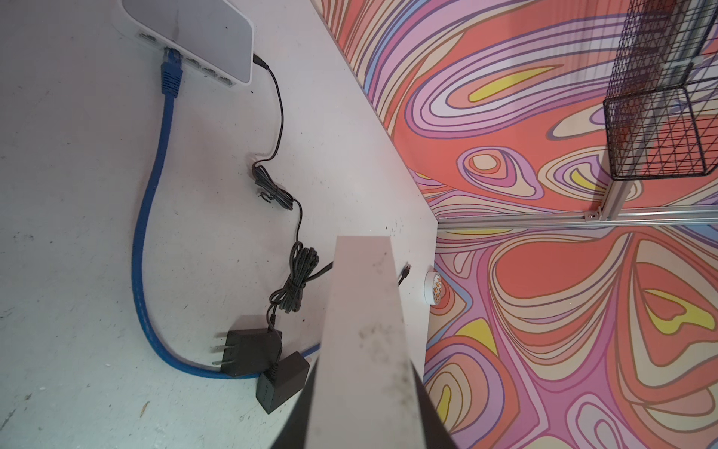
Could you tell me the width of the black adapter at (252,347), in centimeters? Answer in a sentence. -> A grasp on the black adapter at (252,347) requires a jaw opening of about 5.5 cm.
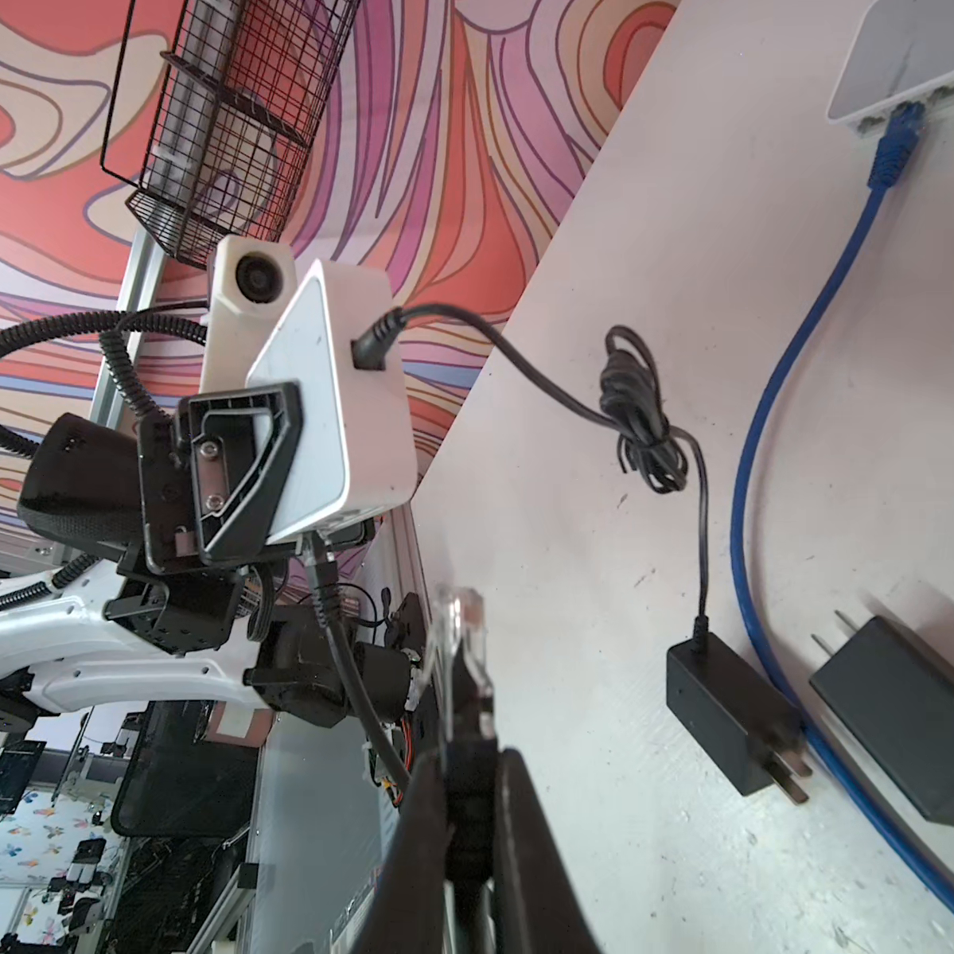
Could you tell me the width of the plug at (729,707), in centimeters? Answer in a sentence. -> A grasp on the plug at (729,707) requires a jaw opening of about 3.7 cm.
